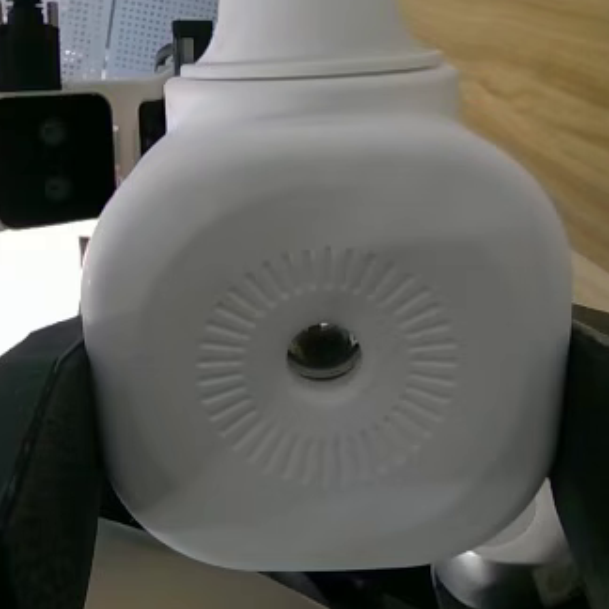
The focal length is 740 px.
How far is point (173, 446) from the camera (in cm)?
8.7
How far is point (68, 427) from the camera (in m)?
0.079
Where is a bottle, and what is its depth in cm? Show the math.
Location: (327, 288)
Edges: (87, 264), (570, 264)
Size in pixels = 570 - 87 = 483 px
Actual size ≈ 5.5 cm
Distance from the camera = focal length × actual size / size in pixels = 740 × 5.5 / 483 = 8.4 cm
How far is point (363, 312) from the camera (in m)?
0.083
